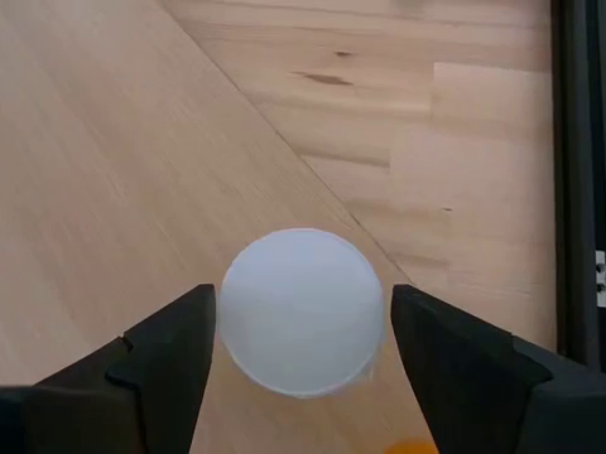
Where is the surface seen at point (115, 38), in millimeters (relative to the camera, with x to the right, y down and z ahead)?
(-97, -98, 203)

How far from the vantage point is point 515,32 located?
0.264 metres

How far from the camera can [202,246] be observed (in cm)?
17.9

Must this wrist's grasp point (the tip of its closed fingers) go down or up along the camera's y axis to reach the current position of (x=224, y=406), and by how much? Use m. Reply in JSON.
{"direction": "down", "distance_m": 0.054}

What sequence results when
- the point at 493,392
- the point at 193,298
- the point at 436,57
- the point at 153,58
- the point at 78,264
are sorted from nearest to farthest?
the point at 493,392
the point at 193,298
the point at 78,264
the point at 153,58
the point at 436,57

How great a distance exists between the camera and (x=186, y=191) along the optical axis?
0.605 feet

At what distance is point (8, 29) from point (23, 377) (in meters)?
0.178

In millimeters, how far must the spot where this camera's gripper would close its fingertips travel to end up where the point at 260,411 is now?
79

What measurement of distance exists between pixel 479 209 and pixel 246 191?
13.3 cm

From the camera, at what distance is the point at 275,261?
108 mm

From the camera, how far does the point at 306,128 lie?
243 millimetres

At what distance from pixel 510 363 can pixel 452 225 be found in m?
0.174

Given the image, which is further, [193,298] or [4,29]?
[4,29]

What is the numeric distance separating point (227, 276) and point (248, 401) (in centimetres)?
8.0

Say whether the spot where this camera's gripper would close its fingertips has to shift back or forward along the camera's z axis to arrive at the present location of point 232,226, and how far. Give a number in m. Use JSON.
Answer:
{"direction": "forward", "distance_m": 0.072}

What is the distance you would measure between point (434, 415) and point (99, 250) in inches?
5.98

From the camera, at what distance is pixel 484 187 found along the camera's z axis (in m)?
0.238

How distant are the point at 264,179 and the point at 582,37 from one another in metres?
0.207

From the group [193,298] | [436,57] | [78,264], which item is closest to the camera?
[193,298]

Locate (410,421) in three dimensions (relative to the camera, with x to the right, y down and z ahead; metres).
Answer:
(0.042, 0.077, 0.164)

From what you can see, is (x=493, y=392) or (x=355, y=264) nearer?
(x=493, y=392)

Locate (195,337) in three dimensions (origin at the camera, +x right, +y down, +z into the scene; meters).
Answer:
(-0.022, 0.023, 0.082)

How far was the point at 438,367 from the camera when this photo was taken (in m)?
0.085

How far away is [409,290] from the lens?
0.102 meters

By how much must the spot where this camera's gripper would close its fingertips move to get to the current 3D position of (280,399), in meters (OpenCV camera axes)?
(-0.010, 0.051, 0.055)

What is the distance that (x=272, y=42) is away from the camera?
0.843 ft

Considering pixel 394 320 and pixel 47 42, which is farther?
pixel 47 42
